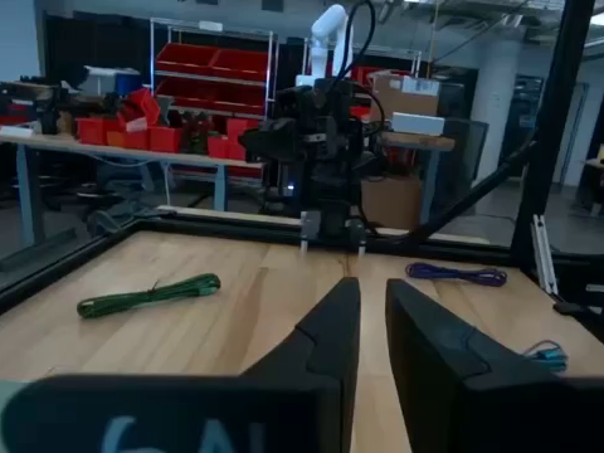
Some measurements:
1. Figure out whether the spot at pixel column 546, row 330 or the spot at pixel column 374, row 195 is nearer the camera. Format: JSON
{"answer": "spot at pixel column 546, row 330"}
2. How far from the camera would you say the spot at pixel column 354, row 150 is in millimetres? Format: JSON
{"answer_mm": 699}
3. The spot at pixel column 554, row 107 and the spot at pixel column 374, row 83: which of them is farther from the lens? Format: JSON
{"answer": "spot at pixel column 374, row 83"}
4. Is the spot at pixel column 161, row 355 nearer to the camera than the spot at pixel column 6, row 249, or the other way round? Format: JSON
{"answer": "spot at pixel column 161, row 355"}
